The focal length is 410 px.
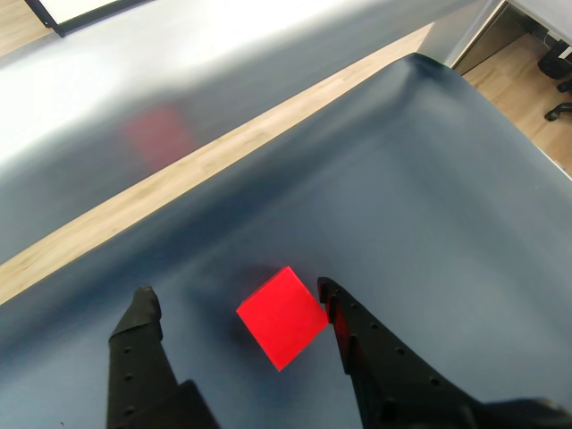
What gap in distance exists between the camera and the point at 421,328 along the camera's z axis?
188 mm

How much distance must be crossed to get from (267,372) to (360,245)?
3.20 inches

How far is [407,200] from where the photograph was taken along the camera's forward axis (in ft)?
0.734

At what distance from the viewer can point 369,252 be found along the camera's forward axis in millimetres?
209

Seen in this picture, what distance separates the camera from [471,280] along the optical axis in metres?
0.200

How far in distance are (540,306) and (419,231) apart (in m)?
0.090

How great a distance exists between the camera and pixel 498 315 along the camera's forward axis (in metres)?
0.189

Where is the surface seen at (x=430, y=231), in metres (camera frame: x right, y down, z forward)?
(0.085, 0.016, 0.215)

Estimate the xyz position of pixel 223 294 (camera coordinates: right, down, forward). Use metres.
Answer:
(-0.026, 0.045, 0.195)

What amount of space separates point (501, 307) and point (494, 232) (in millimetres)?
46

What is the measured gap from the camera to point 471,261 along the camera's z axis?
0.205 meters

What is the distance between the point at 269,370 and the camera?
6.97 inches

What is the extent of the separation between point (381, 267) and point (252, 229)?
0.070 meters

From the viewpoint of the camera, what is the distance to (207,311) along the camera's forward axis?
0.191 m
